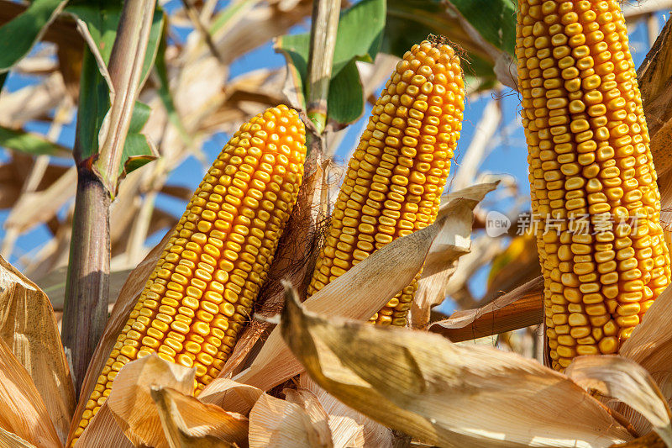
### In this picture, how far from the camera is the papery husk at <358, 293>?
The papery husk at <358, 293> sits about 0.394 m away.

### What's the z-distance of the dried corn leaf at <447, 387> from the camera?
The depth is 0.344 m.

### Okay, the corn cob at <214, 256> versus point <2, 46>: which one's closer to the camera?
The corn cob at <214, 256>, it seems.

